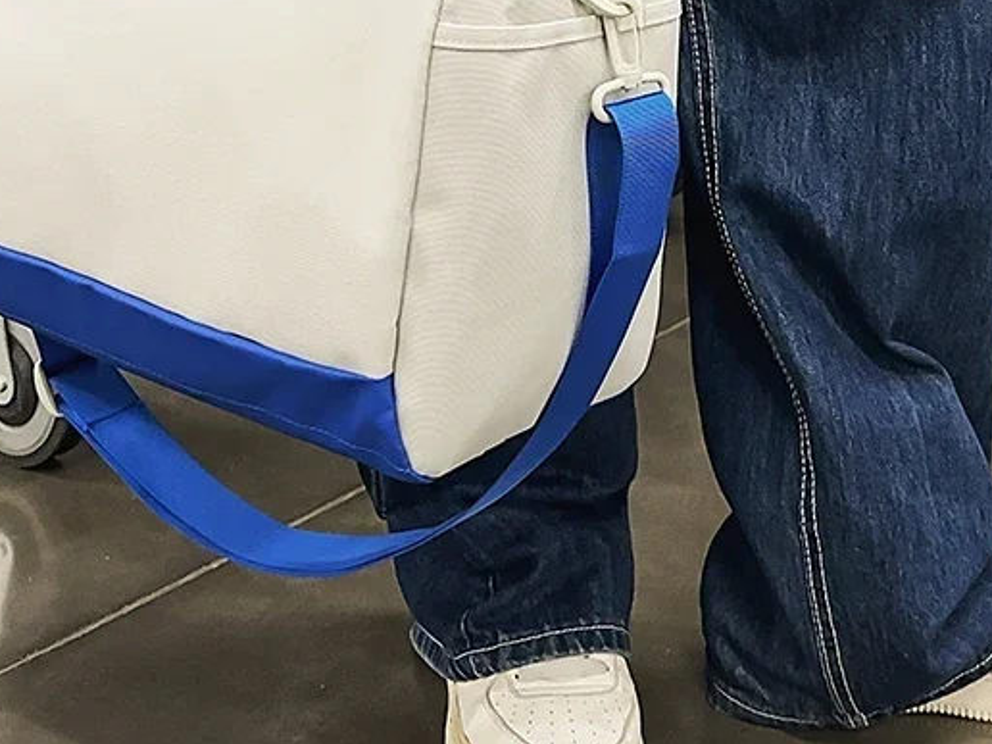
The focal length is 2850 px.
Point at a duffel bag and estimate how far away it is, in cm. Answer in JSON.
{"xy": [256, 68], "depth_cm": 145.6}
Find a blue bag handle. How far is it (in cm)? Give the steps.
Position in the image: (589, 362)
Endpoints: (156, 512), (664, 229)
Span in the image = sqrt((664 - 156)^2 + (512 - 229)^2) = 582 px
True span: about 31.2 cm
Distance = focal length * true span / span in the image = 2850 * 31.2 / 582 = 152.8 cm
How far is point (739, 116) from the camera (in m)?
1.670
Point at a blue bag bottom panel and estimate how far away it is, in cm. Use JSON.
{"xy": [125, 329], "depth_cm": 152.2}
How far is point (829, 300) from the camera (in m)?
1.687
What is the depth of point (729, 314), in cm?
173.4
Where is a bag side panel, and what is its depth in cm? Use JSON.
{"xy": [137, 87], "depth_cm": 149.5}
